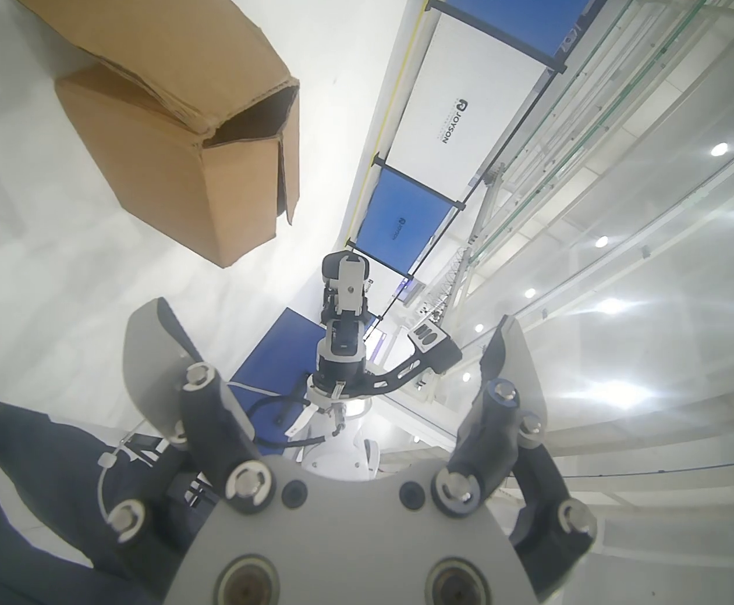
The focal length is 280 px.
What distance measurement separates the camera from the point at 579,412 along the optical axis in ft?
16.040

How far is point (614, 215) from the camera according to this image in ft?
14.669

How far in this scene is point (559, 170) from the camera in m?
5.090

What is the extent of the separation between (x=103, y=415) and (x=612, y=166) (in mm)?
6659

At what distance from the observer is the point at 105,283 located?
0.182m

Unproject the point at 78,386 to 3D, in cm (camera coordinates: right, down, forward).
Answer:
(-23.4, 6.9, 20.3)

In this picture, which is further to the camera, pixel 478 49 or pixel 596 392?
pixel 596 392

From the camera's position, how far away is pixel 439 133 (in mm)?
2786

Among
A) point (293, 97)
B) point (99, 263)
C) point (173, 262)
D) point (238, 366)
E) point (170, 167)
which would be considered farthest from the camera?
point (238, 366)

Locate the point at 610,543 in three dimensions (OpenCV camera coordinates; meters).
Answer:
(4.216, 4.155, 4.423)

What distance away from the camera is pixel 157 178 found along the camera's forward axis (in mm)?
126

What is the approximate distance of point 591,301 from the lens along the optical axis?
4870 millimetres

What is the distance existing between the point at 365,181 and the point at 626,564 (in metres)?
7.045

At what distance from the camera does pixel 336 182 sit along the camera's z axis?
1.754 feet

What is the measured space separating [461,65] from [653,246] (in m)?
3.829

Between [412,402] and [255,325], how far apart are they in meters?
7.293

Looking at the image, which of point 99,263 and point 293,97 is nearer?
point 293,97

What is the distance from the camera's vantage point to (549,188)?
5.350 metres

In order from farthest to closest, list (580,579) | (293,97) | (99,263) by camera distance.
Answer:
(580,579)
(99,263)
(293,97)

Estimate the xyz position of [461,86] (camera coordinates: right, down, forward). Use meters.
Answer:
(0.848, -1.938, 2.443)

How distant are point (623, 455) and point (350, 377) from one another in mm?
6471

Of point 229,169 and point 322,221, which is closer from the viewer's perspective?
point 229,169

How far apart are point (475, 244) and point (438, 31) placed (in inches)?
210.21
